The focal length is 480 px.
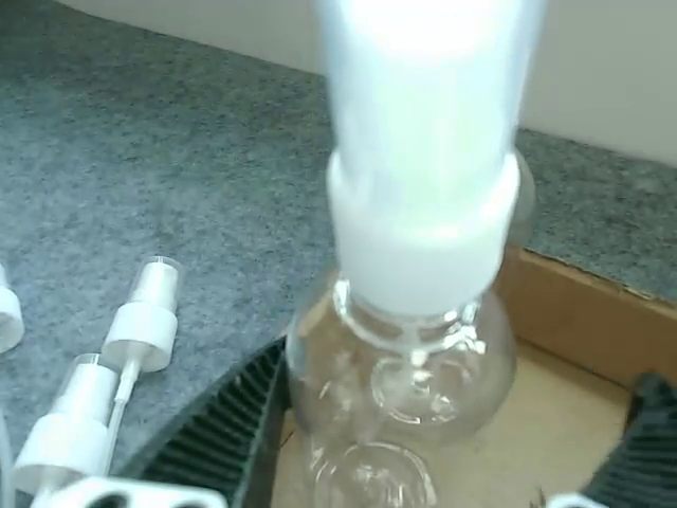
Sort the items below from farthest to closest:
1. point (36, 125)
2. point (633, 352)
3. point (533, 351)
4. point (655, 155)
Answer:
point (36, 125), point (655, 155), point (533, 351), point (633, 352)

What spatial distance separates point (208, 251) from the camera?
0.224 metres

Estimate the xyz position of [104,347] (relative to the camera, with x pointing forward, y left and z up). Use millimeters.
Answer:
(165, 85, -32)

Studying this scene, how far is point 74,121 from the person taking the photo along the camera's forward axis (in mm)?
312

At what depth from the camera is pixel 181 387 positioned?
173 millimetres

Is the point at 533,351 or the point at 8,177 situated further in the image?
the point at 8,177

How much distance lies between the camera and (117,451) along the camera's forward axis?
157 millimetres

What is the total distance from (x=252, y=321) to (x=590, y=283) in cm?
12.6

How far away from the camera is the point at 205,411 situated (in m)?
0.093

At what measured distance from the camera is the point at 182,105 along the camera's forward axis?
327mm

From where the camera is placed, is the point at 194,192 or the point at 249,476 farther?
the point at 194,192

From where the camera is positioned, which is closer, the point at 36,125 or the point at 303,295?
the point at 303,295

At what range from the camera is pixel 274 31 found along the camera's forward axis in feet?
1.215

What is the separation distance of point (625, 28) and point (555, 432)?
217 mm

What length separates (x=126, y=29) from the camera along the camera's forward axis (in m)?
0.430

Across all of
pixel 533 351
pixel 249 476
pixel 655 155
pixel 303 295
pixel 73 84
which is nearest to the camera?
pixel 249 476

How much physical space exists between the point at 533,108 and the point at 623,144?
5.7cm

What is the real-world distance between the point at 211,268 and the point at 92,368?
6.8 centimetres

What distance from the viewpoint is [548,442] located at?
159 millimetres

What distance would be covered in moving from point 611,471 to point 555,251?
16.0cm

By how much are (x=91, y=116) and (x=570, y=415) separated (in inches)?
12.74

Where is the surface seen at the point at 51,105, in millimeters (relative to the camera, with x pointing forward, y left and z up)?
(327, 205, 102)

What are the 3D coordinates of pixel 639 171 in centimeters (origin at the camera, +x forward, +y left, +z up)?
(27.2, -16.4, 4.7)
